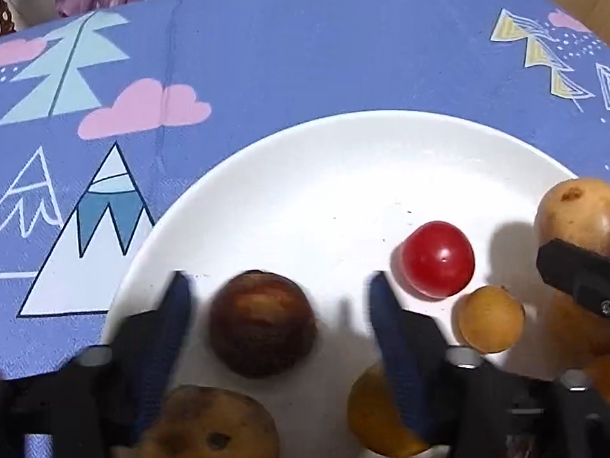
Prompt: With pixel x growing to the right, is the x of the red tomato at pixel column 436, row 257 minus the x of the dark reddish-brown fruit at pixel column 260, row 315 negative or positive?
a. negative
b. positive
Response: b.

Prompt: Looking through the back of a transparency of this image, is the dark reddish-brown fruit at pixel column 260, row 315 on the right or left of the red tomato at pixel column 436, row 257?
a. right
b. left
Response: a.

